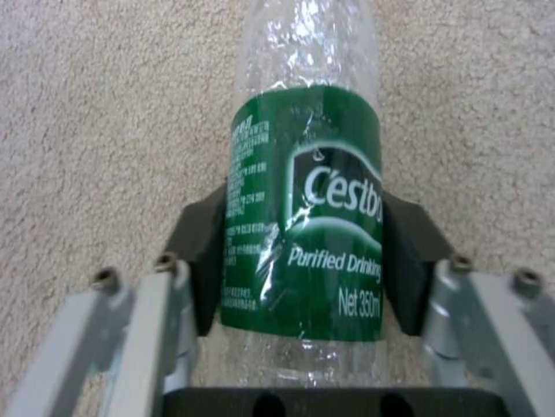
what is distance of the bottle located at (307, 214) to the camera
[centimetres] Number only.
8.8
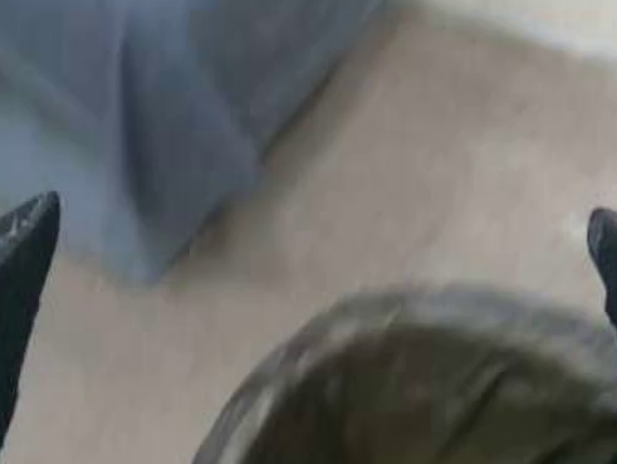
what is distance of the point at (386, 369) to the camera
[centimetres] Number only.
34.7
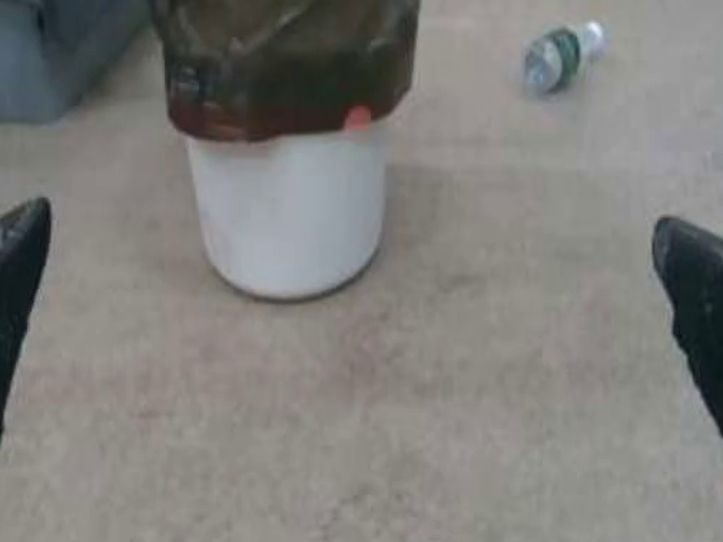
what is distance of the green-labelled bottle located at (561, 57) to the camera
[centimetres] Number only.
99.5
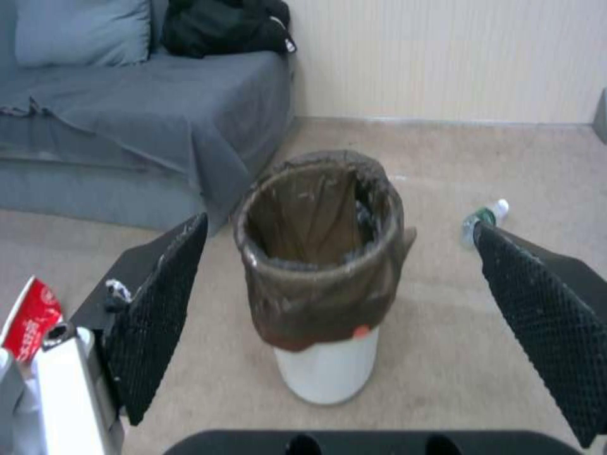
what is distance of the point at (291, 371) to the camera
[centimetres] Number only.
52.3
